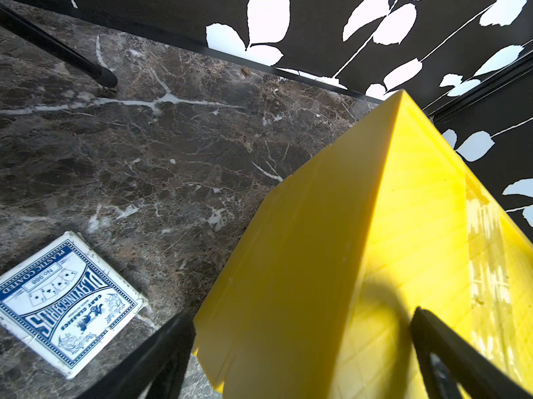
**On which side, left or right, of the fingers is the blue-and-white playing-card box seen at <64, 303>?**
Left.

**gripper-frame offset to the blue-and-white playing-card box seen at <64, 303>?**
19.3 centimeters left; 7.1 centimeters down; 6.3 centimeters forward.

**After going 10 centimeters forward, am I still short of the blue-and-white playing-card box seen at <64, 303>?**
No.

